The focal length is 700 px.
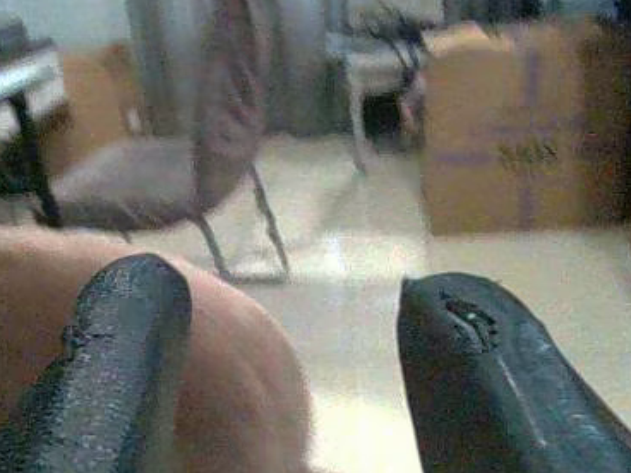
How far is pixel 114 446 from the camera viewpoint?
0.194 ft

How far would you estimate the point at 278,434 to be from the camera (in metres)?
0.738

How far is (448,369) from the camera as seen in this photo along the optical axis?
0.080 metres

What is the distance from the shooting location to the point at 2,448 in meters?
0.062

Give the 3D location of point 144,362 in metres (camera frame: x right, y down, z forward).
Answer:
(-0.017, 0.013, 0.069)

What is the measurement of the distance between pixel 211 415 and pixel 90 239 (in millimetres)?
222

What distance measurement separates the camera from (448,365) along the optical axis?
3.13 inches

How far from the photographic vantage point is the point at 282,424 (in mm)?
737

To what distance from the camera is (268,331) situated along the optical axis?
71.5 centimetres

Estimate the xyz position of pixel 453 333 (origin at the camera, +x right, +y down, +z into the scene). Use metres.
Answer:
(0.015, 0.011, 0.080)

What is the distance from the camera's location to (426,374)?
0.086 metres

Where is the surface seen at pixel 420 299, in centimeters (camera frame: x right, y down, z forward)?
(1.3, 0.8, 8.7)

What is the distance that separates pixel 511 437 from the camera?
6.6 cm
